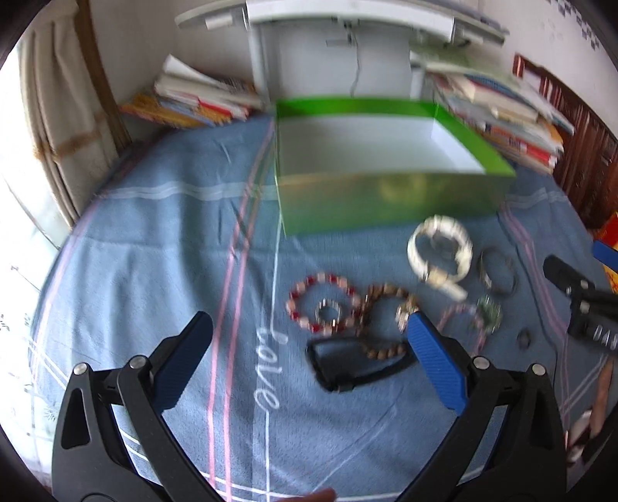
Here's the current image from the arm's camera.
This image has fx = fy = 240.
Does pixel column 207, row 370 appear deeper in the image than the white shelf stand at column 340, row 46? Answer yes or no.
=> No
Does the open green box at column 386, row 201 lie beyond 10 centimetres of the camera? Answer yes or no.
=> Yes
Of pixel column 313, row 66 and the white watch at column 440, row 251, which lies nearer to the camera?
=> The white watch at column 440, row 251 is nearer.
